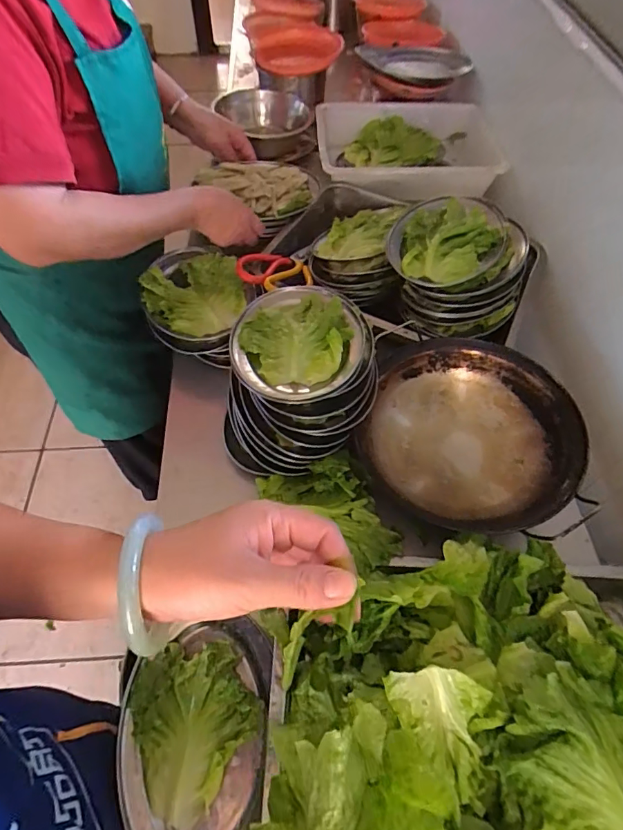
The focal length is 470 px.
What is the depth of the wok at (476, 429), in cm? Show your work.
Endpoints: (353, 439), (589, 439)
Real size ≈ 27.9 cm
Size in the image = 589 - 353 = 236 px
Distance from the camera = focal length × real size / size in the image = 470 × 27.9 / 236 = 55.6 cm
